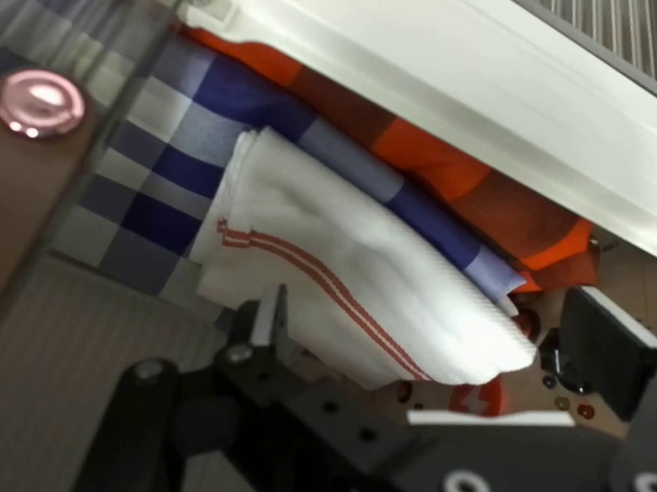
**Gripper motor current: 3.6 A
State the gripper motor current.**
3.6 A

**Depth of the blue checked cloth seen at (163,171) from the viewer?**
26.0 cm

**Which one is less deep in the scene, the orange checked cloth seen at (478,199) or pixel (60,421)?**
The orange checked cloth seen at (478,199)

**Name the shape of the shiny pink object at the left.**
Round, like a disc

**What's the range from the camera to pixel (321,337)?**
30.4 cm

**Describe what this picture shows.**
A close-up from above shows folded cloths, some of them checked, lying beside a white ledge, with black gripper parts in the foreground.

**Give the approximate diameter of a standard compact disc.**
About 12 centimetres

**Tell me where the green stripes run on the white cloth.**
The stripes on the white cloth are red, not green, and they run along its length near one edge.

